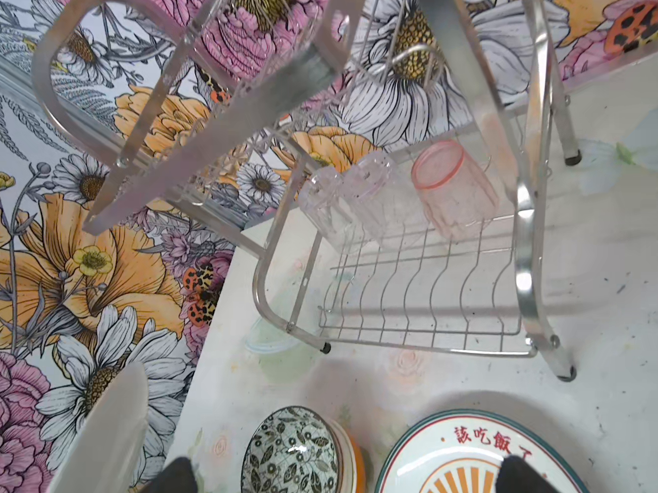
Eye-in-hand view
(1) Would shifting the gripper to the left, as the camera sees it, shrink its sideways misalignment with the translucent pink cup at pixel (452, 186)?
A. no B. yes
Solution: A. no
(2) Should someone behind the camera, looking the same way, grab the translucent pink cup with their left or right hand to avoid reaching across their body?
A. left B. right
Solution: B. right
